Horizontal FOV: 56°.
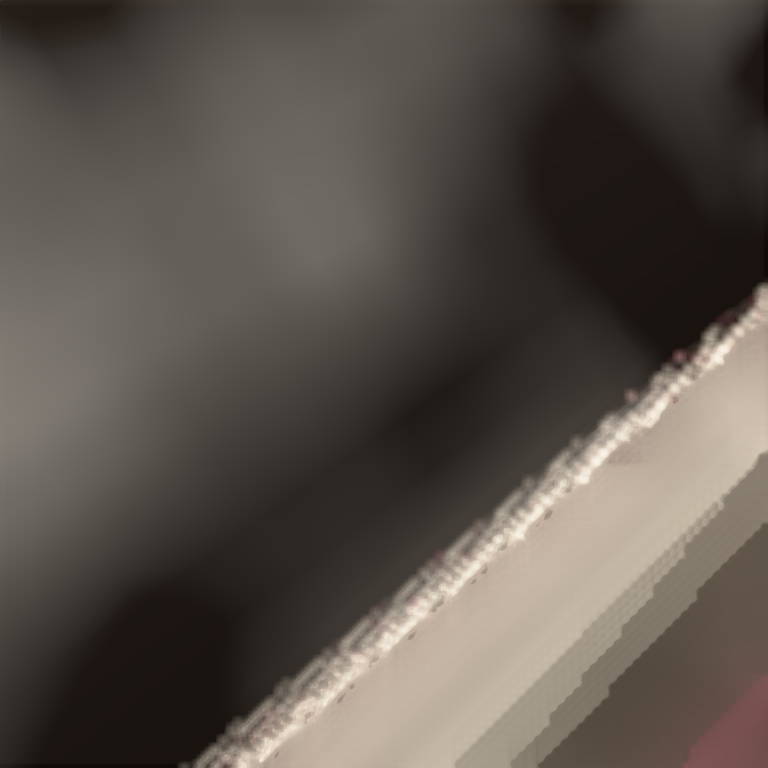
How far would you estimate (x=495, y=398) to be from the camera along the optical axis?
48 mm

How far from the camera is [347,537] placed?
4.3 centimetres

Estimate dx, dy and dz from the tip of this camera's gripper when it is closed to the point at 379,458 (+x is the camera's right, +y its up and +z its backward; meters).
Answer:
(0.009, 0.004, 0.114)

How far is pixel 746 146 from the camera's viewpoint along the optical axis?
0.062m

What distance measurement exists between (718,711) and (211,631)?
0.082 feet

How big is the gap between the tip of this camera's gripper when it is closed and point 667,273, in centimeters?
10.8

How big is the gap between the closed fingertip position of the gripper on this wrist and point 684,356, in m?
0.107

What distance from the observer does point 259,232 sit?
0.042 meters

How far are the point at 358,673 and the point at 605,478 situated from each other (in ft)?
0.066

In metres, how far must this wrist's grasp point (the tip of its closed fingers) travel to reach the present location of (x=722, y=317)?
0.107

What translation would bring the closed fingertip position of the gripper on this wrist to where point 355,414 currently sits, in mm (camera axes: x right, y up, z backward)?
(8, 7, 114)

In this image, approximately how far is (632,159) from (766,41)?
0.070 feet

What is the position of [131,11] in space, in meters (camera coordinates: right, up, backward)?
(-0.014, 0.020, -0.040)

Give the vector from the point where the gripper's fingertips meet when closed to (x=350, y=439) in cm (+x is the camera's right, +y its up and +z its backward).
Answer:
(0.8, 0.6, 11.4)
